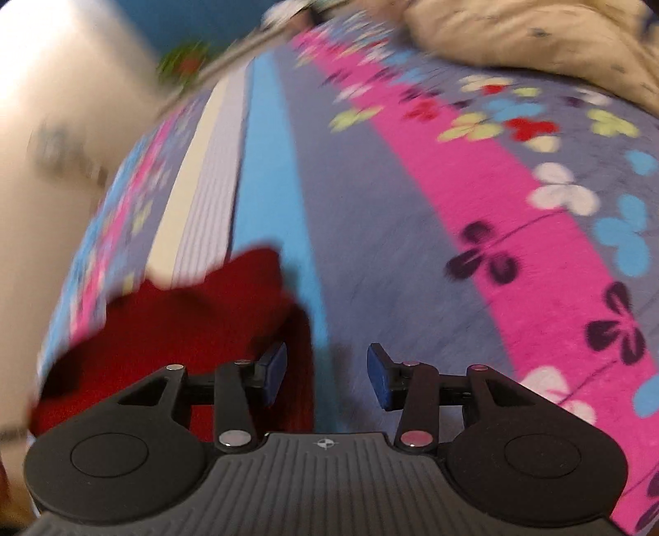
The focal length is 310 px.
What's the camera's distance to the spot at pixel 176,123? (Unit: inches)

Roughly 43.3 inches.

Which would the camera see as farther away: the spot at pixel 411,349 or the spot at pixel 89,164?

The spot at pixel 89,164.

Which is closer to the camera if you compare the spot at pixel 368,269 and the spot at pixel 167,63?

The spot at pixel 368,269.

